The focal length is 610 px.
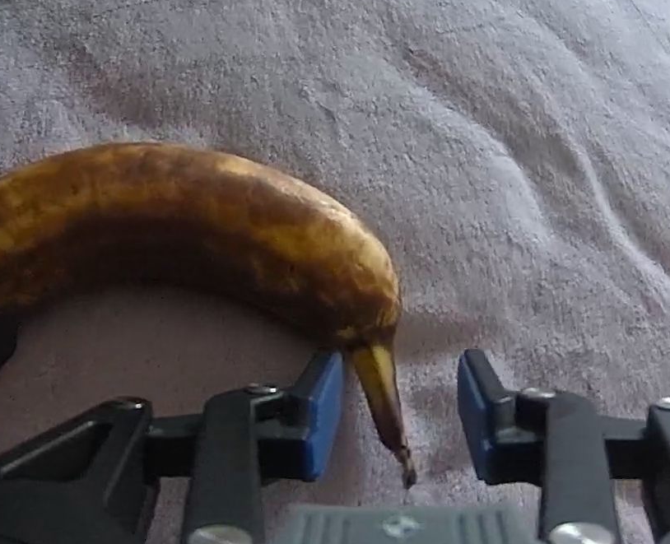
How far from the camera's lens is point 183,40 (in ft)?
0.724

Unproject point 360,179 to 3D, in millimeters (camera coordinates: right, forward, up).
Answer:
(9, 218, 33)

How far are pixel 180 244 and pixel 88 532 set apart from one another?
0.097 meters

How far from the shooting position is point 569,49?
323 millimetres

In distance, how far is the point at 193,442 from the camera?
9.4 cm

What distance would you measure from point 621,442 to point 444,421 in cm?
10.2

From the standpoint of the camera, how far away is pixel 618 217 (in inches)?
10.40

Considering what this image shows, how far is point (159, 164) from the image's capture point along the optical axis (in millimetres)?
149

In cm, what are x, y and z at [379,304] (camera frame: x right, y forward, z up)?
(1.1, 14.9, -0.8)

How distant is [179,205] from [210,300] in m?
0.040

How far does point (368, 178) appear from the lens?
0.220 meters

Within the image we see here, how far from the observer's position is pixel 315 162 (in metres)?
0.215

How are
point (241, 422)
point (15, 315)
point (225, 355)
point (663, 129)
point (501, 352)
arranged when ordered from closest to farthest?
point (241, 422) < point (15, 315) < point (225, 355) < point (501, 352) < point (663, 129)

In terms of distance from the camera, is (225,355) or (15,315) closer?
(15,315)

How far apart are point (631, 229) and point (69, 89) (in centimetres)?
24.5

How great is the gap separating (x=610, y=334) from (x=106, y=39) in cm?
22.4

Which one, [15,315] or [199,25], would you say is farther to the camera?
[199,25]

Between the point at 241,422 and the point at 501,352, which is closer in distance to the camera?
the point at 241,422

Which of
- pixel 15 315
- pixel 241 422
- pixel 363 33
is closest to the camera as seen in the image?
pixel 241 422

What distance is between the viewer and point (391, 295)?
0.151 m

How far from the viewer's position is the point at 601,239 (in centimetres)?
25.1

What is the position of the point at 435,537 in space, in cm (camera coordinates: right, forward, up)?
(0.9, 5.8, -2.7)

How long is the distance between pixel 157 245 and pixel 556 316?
148 millimetres
